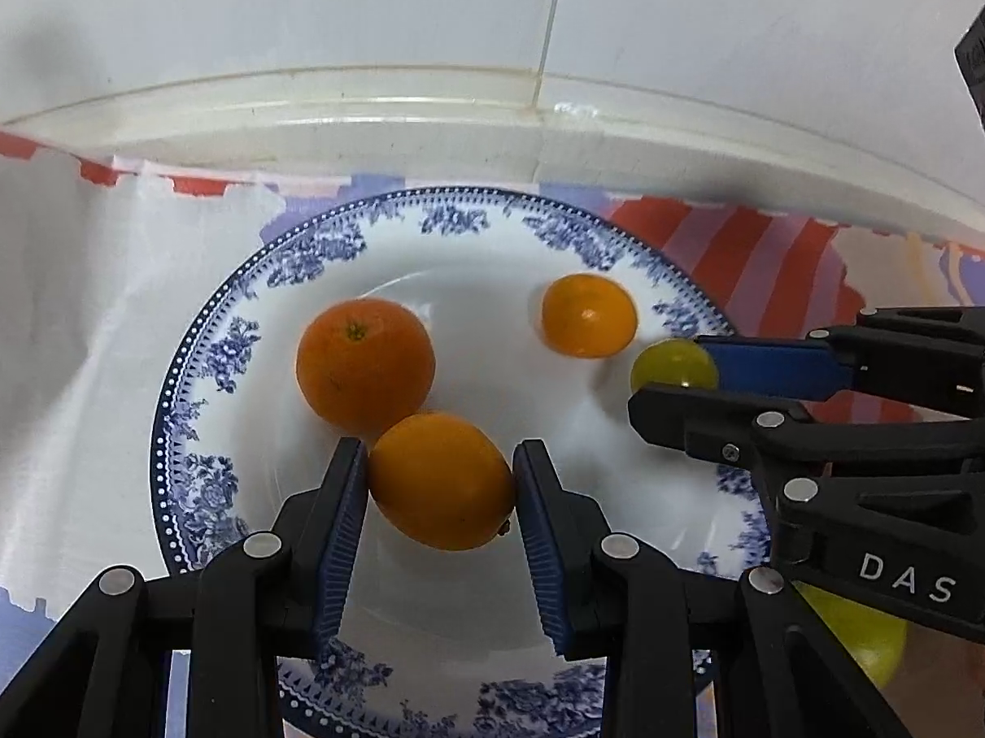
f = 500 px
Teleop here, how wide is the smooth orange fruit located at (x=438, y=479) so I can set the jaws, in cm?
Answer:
3.5 centimeters.
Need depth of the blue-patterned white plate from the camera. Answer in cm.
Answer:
11.0 centimeters.
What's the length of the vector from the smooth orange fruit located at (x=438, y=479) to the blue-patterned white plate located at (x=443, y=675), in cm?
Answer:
6.0 centimeters.
